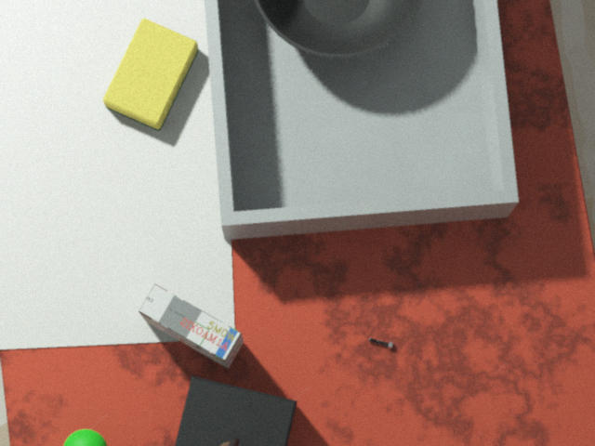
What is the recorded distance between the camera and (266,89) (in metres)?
1.516

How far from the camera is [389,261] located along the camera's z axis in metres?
1.493

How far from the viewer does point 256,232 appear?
146.9 centimetres

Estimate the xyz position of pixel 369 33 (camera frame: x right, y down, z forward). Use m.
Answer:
(0.067, -0.175, 1.510)

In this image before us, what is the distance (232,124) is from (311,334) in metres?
0.208

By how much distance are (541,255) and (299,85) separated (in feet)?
0.893

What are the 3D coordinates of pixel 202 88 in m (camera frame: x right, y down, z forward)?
(-0.089, -0.125, 1.519)

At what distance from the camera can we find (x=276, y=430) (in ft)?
4.626

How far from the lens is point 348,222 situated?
145.7 cm

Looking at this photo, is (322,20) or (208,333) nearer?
(208,333)

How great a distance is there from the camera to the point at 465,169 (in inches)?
59.19

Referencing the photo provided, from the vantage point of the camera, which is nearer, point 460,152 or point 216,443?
point 216,443

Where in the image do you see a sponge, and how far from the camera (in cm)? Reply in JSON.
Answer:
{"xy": [151, 74], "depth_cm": 149.4}

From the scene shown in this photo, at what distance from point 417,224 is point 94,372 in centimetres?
32.3

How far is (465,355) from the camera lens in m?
1.478

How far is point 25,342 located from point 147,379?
0.378 feet

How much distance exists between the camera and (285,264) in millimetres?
1492
